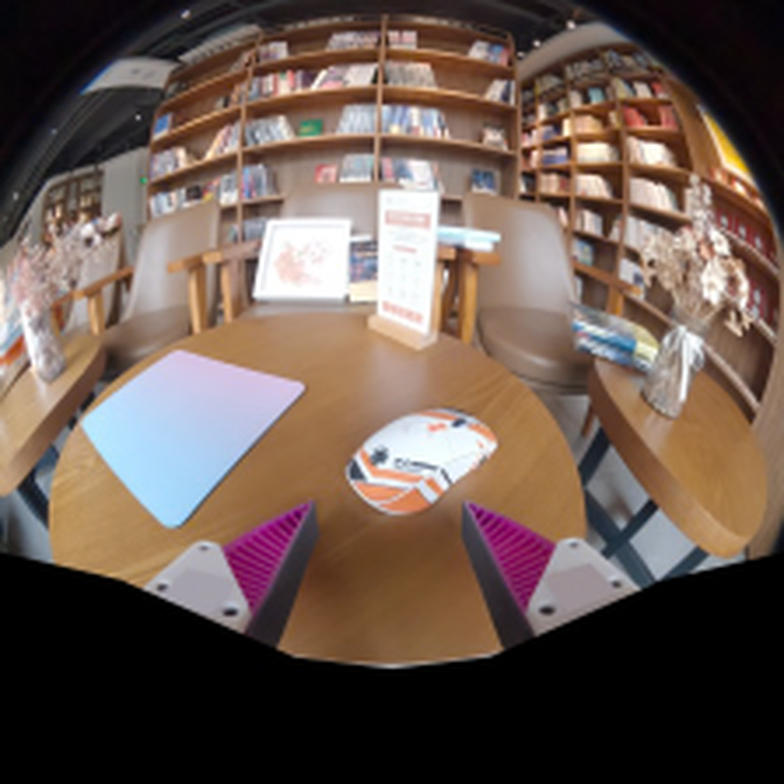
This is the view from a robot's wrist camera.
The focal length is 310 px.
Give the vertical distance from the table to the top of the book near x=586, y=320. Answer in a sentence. It reaches 48 mm.
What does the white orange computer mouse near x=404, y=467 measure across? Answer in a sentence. That'd be about 60 mm.
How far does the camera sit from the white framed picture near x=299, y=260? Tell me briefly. Close to 869 mm.
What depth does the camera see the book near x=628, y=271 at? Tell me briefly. Close to 1594 mm.
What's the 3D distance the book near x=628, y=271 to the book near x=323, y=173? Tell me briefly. Around 2252 mm, point to point.
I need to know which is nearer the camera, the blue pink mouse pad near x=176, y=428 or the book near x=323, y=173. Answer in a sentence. The blue pink mouse pad sits closer.
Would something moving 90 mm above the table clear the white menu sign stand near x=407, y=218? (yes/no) no
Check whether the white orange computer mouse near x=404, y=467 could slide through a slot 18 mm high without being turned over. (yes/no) no
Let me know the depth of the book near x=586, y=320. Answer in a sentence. The camera is 464 mm from the book near x=586, y=320.
